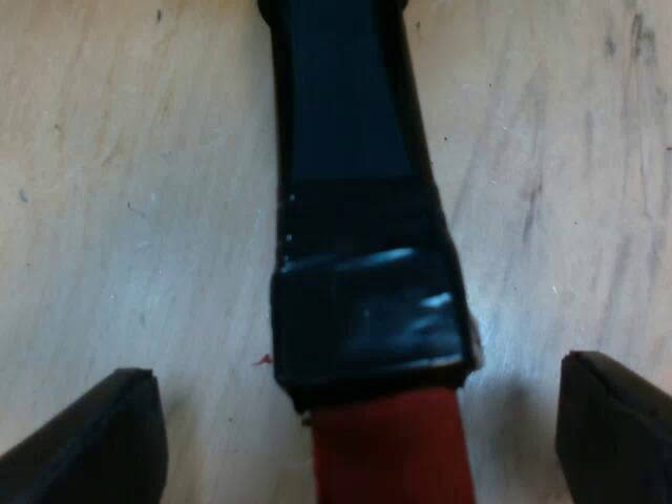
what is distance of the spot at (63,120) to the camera Approx. 17.7 cm
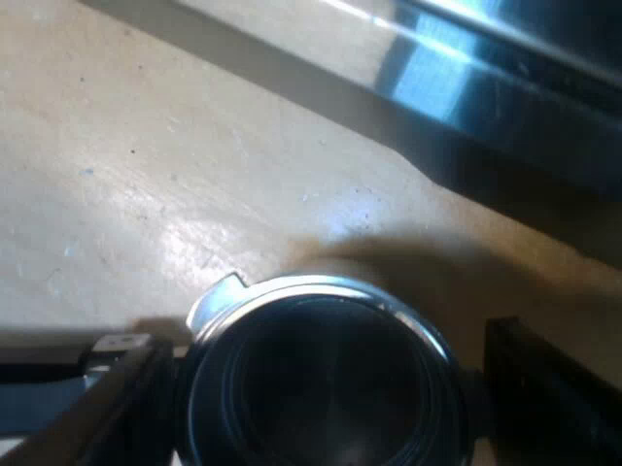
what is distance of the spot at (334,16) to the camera Approx. 9.1 cm
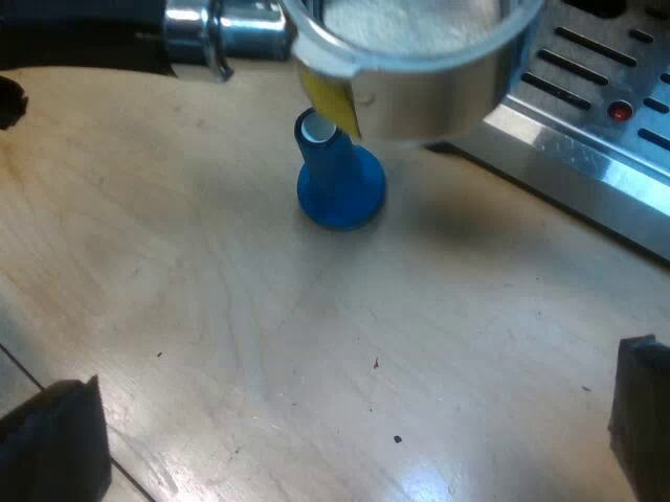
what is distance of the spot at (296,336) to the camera Approx. 34.3 cm
